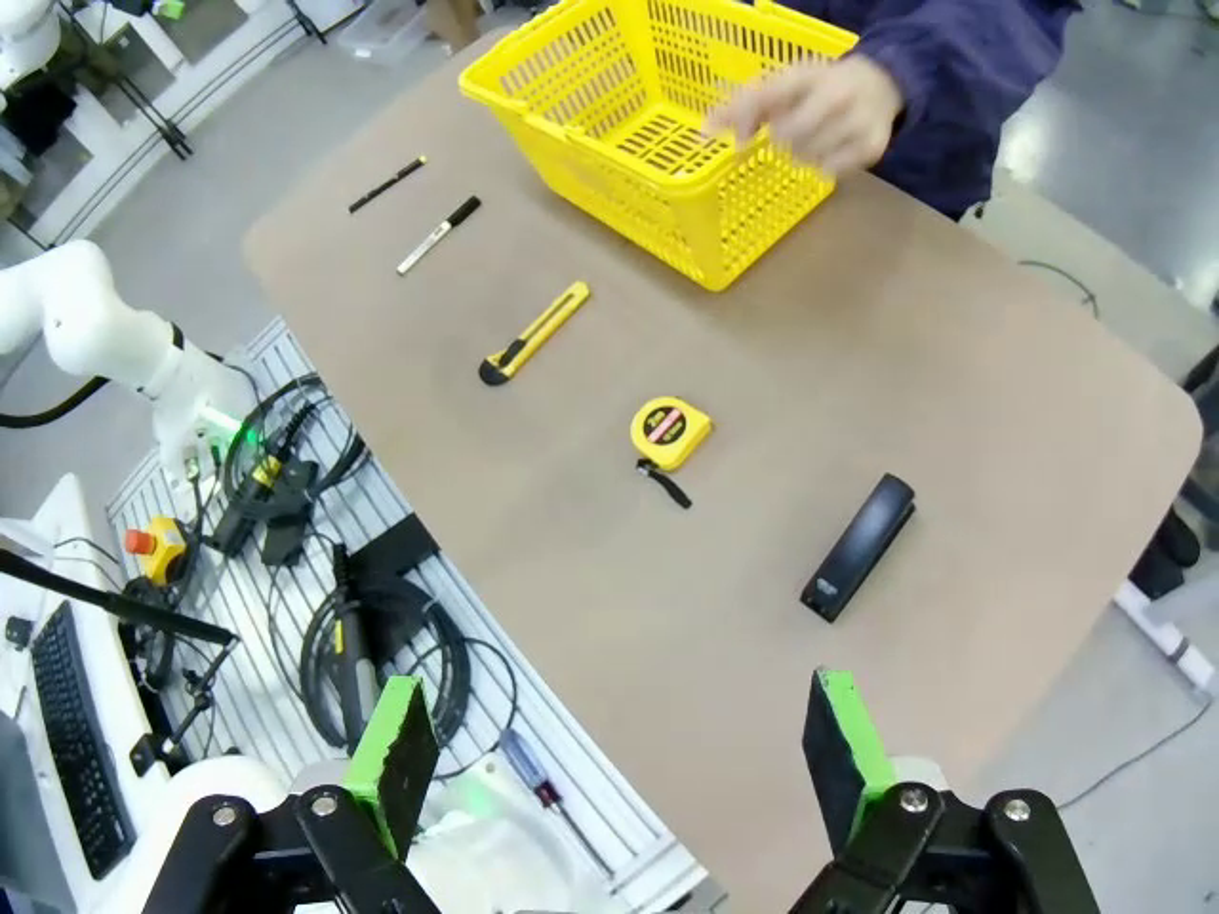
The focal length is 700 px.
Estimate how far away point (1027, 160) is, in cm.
168.7
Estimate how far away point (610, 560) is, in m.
0.58
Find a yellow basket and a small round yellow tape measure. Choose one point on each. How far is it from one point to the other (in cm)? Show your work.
Yellow basket: at (602, 86), depth ≈ 73.2 cm
Small round yellow tape measure: at (667, 429), depth ≈ 59.5 cm
Gap across the image ≈ 42.4 cm
Depth gap = 73.2 - 59.5 = 13.7 cm
Distance = √(gap across the image² + depth gap²) = √(42.4² + 13.7²) = 44.6 cm
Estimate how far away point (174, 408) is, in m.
0.88
